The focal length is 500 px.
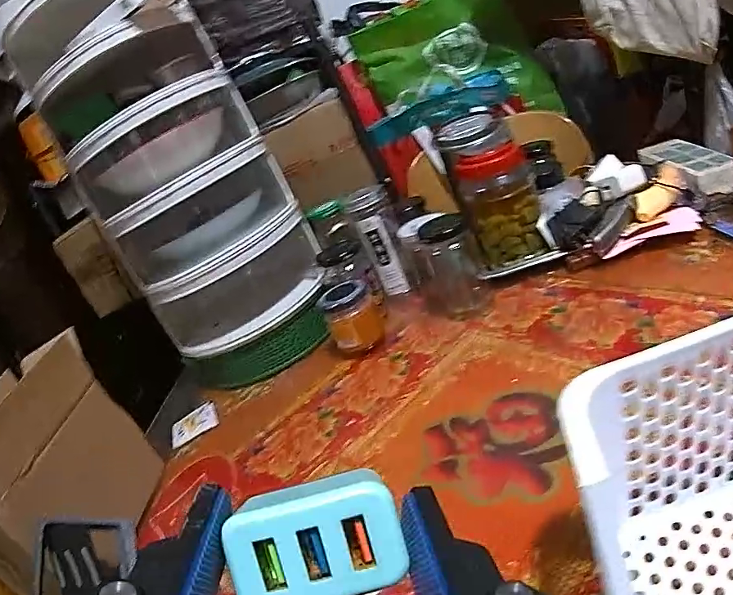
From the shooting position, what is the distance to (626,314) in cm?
45.7

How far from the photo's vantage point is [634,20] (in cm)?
66.1

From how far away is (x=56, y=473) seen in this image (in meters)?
0.38

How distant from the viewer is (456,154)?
60.5 centimetres

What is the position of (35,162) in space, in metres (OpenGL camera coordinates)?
(-0.825, 0.379, -1.051)

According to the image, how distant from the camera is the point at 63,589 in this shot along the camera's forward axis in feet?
1.04

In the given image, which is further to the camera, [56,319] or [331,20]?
[331,20]

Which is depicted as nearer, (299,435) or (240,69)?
(299,435)

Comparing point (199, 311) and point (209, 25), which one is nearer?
point (199, 311)

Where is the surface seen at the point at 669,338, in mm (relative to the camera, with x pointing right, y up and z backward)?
(280, -28, -400)

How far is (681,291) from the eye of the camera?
449mm

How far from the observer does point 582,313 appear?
0.49 metres

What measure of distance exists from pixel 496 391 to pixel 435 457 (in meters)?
0.09

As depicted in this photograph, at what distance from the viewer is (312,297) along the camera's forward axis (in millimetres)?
658

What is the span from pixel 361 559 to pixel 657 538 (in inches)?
9.55

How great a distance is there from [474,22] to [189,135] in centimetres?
72.2

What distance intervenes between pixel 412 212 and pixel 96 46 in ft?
1.49
